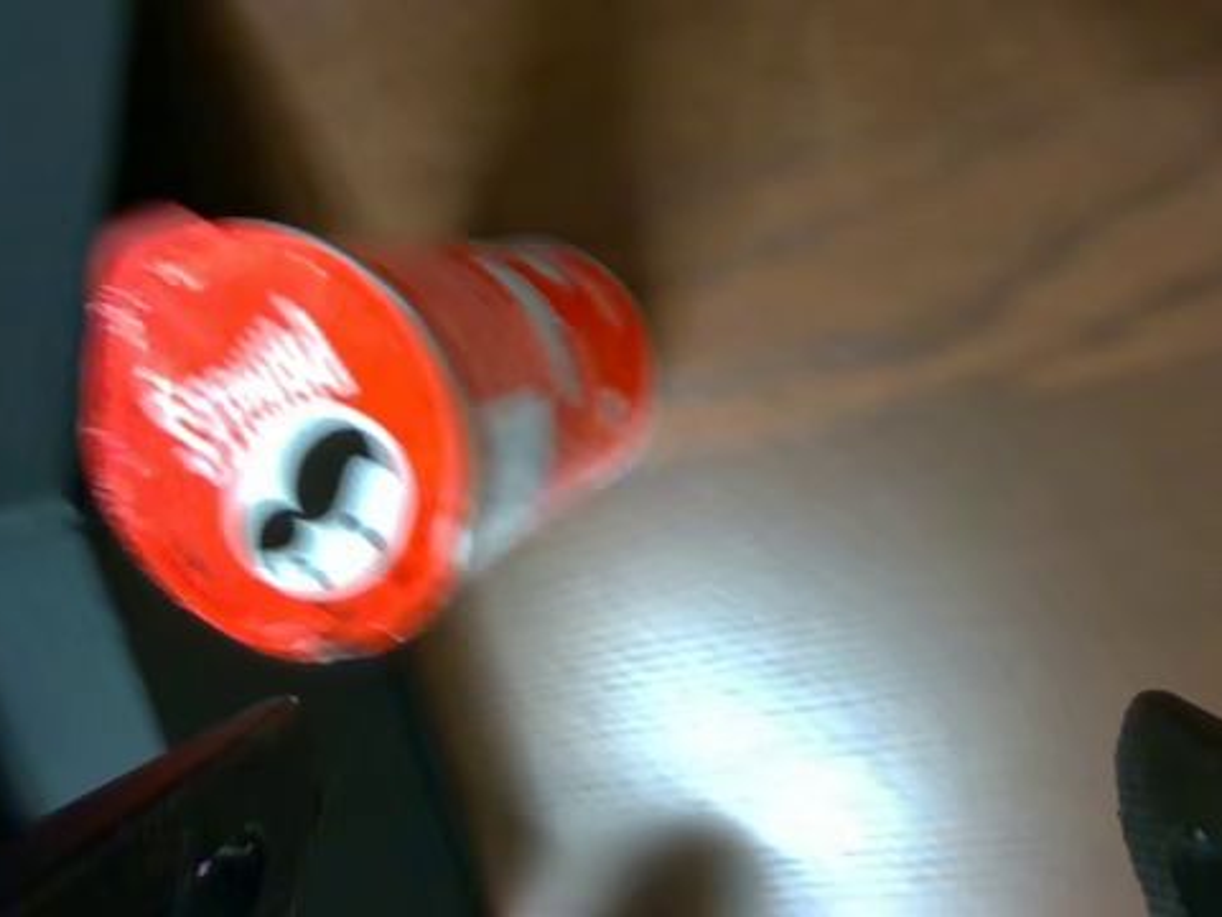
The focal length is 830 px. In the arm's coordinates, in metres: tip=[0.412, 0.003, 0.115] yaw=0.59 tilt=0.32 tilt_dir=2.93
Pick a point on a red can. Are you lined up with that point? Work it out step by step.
Red can: at (365, 398)
Where the gripper would land: (817, 495)
Error right in the image: about -0.061 m
Error up in the image: about 0.036 m
Image right, in the arm's axes = (cos(yaw), sin(yaw)) = (cos(0.59), sin(0.59)) = (0.831, 0.556)
Image up, in the arm's axes = (-sin(yaw), cos(yaw)) = (-0.556, 0.831)
Move = error right * image right + error up * image up = -0.061 * (0.831, 0.556) + 0.036 * (-0.556, 0.831) = (-0.071, -0.004) m
New position = tip + move = (0.412, 0.003) + (-0.071, -0.004) = (0.341, -0.001) m
Distance to move = sqrt((-0.071)^2 + (-0.004)^2) = 0.071 m
Lined up (within 0.02 m)? 0.071 >= 0.02, so no
